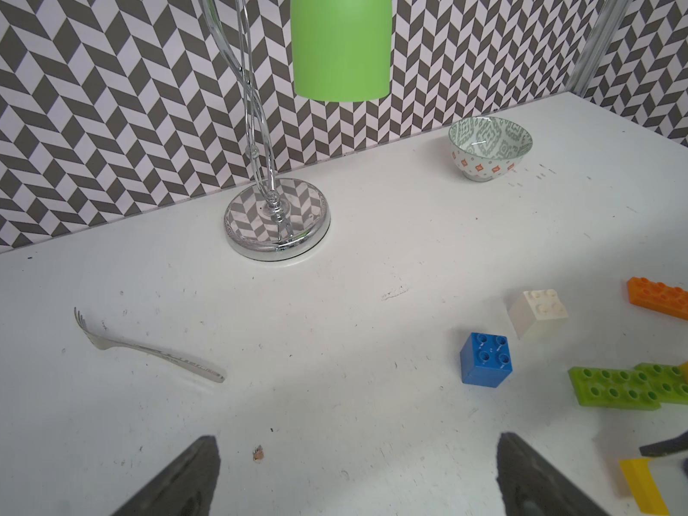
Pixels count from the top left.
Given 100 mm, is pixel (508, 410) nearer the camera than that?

No

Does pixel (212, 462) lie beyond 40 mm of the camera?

Yes

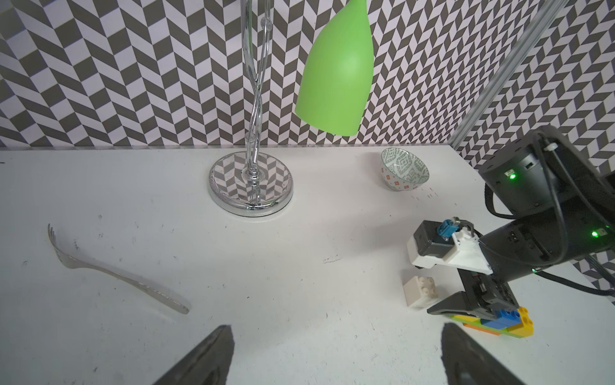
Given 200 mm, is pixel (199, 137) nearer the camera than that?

No

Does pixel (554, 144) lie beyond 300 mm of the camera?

No

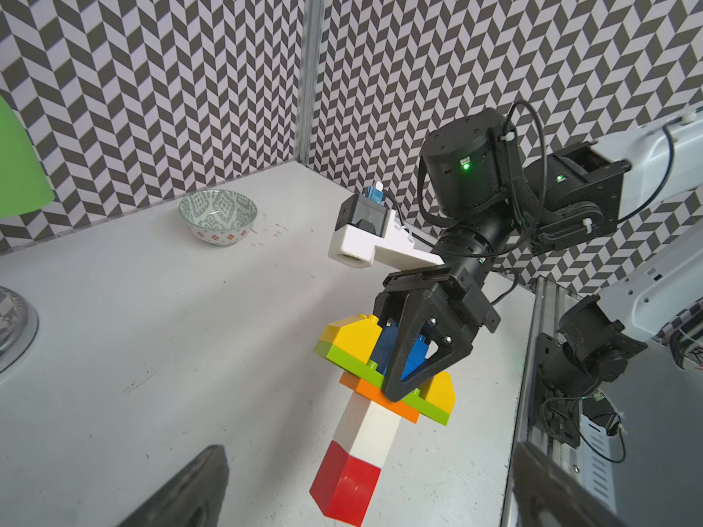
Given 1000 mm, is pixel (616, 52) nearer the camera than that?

Yes

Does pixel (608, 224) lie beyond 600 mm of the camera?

No

